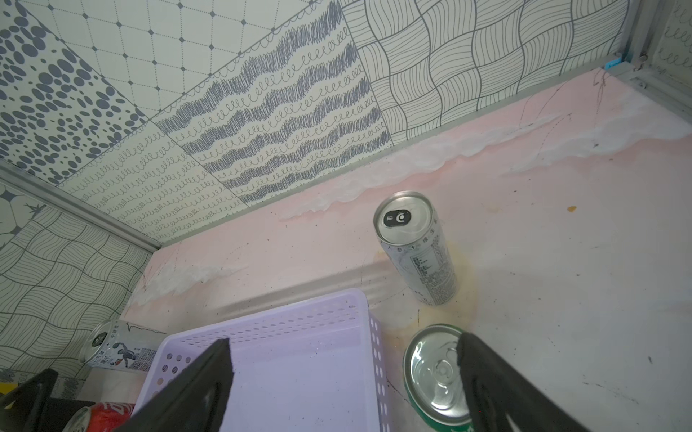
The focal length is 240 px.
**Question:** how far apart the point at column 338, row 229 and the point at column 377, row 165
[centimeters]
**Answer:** My estimate is 15.1cm.

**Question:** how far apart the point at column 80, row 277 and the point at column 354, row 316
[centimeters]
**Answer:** My estimate is 76.6cm.

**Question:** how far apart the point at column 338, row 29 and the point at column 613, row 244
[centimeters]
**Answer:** My estimate is 43.1cm.

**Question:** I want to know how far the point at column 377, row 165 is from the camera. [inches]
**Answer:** The depth is 19.5in.

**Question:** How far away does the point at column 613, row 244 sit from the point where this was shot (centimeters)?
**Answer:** Its depth is about 25.3cm.

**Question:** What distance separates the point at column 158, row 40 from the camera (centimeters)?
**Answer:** 38.4cm.

